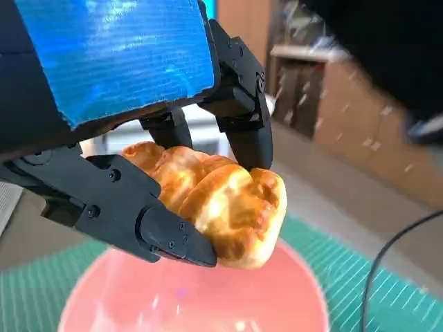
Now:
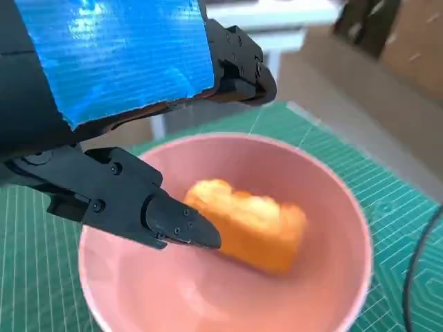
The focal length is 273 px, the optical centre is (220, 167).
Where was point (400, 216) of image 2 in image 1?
[349, 278]
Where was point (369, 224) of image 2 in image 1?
[323, 290]
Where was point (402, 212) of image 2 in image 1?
[350, 275]
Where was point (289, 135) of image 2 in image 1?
hidden
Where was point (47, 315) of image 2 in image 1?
out of view
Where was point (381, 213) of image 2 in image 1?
[333, 279]
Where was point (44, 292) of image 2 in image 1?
out of view
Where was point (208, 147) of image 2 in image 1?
hidden
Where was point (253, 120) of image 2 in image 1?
hidden
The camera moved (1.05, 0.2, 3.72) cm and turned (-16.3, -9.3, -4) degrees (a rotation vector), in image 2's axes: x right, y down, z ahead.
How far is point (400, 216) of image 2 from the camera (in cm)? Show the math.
In image 1: (349, 278)
Lens distortion: small
With the camera's turn undone = (349, 278) rotated by (16.3, 9.3, 4) degrees = (389, 211)
Shift in x = 389 - 400 = -11 px
Pixels from centre = 389 - 220 = 169 px
Depth = (focal length × move right - pixels from centre × move ahead) / shift = (273 × 1.05 - 169 × 3.72) / (-11) = (286.65 - 628.68) / (-11) = -342.03 / (-11) = 31.1 cm
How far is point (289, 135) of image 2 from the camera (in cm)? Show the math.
In image 1: hidden, so can't triangulate
Depth ≈ 42.2 cm
